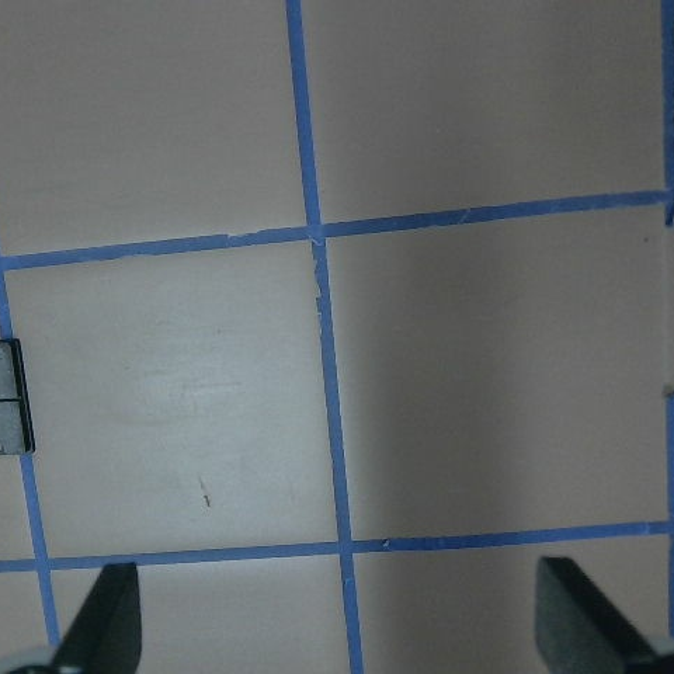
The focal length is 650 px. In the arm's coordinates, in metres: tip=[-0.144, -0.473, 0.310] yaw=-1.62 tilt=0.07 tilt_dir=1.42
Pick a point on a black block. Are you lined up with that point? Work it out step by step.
Black block: at (3, 398)
Where the gripper would land: (335, 371)
Offset right in the picture ~ -0.249 m
Offset up in the picture ~ -0.016 m
Picture right, in the arm's axes = (cos(yaw), sin(yaw)) = (cos(-1.62), sin(-1.62)) = (-0.049, -0.999)
Picture up, in the arm's axes = (-sin(yaw), cos(yaw)) = (0.999, -0.049)
Move = offset right * picture right + offset up * picture up = -0.249 * (-0.049, -0.999) + (-0.016) * (0.999, -0.049) = (-0.004, 0.250) m
New position = tip + move = (-0.144, -0.473) + (-0.004, 0.250) = (-0.148, -0.223) m
Length of the move = sqrt((-0.004)**2 + 0.250**2) = 0.250 m
Lined up (within 0.02 m)? 0.250 >= 0.02, so no
